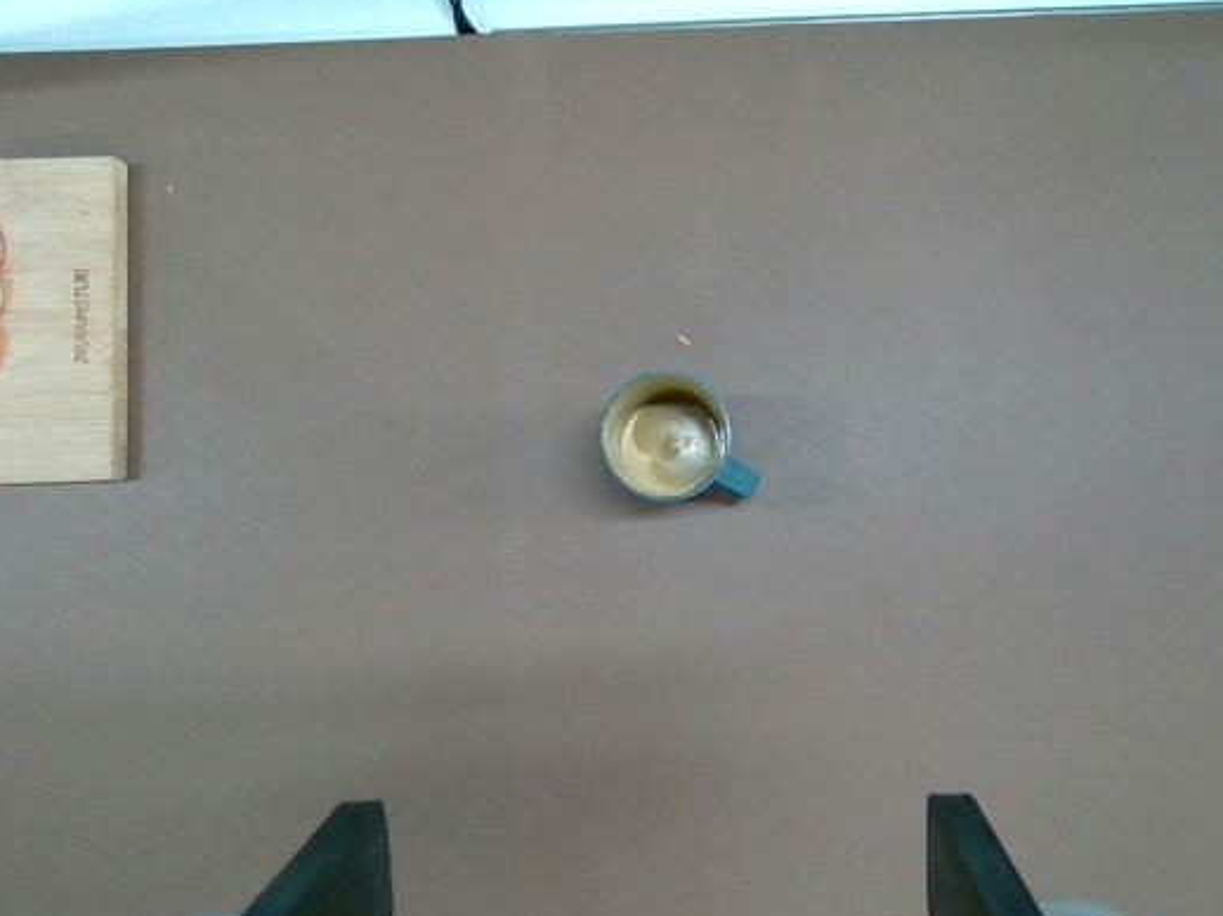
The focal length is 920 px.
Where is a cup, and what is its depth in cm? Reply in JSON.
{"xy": [662, 435], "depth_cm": 65.1}
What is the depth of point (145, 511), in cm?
66.6
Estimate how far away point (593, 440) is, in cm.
66.9
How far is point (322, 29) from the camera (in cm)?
68.2
